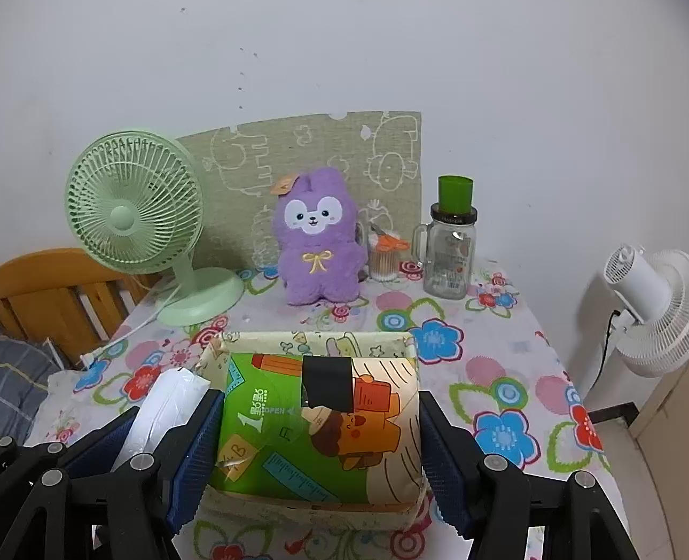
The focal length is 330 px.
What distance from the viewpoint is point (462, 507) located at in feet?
0.201

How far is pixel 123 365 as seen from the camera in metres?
0.408

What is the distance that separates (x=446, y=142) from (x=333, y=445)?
55.4 cm

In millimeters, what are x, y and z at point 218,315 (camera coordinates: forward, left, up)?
(512, 207, -56)

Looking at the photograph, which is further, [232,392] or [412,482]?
[232,392]

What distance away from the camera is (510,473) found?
0.216ft

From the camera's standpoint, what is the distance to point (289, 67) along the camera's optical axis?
1.522ft

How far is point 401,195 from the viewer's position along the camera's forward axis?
577mm

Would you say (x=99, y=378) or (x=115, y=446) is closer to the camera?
(x=115, y=446)

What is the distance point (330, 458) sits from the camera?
90 millimetres

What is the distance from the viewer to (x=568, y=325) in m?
0.708

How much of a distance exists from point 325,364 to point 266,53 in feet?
1.793

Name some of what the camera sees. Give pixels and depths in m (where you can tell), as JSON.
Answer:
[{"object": "white standing fan", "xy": [658, 315]}, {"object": "table", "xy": [508, 374], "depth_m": 0.364}, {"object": "yellow bow", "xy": [316, 258], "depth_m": 0.496}, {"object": "pale green desk fan", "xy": [136, 208], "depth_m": 0.350}, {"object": "green patterned mat", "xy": [267, 161], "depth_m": 0.549}, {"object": "green cap", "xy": [455, 195], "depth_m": 0.442}]

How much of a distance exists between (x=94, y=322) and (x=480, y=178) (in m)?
1.003

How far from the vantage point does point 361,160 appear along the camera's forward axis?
54.8cm

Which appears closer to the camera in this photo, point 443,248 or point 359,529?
point 359,529

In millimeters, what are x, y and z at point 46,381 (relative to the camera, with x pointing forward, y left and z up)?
(614, 846, -265)

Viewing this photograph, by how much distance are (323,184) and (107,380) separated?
0.464 metres
